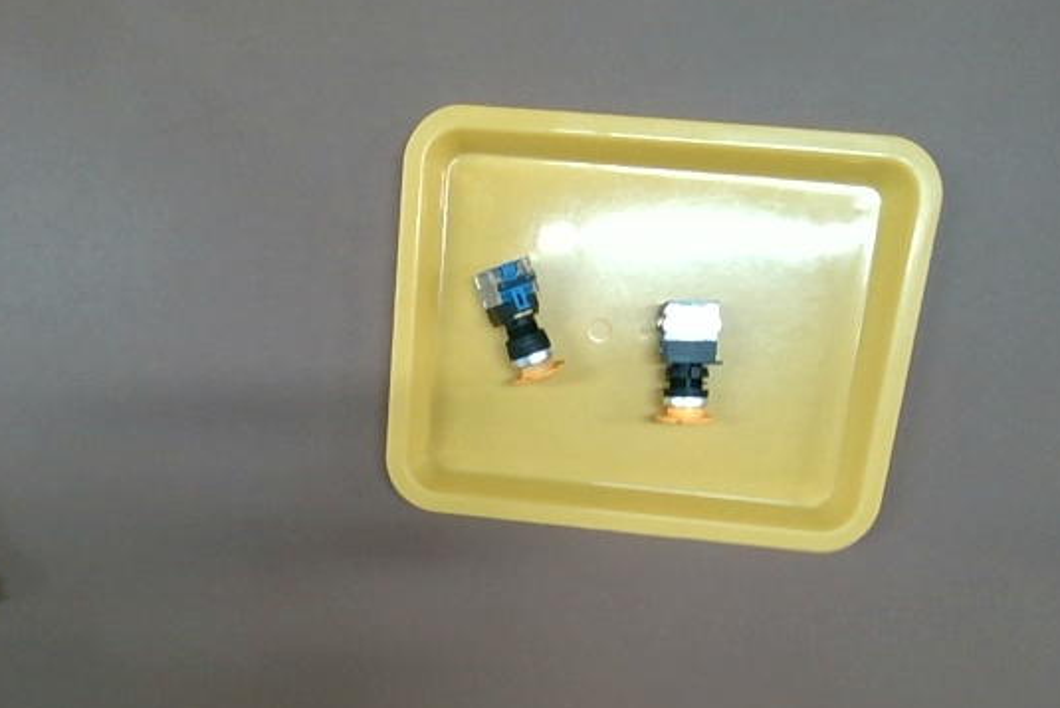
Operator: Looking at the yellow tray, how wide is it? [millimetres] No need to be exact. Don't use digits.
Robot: three hundred thirty millimetres
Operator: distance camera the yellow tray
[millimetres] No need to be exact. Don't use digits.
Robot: four hundred ninety-four millimetres
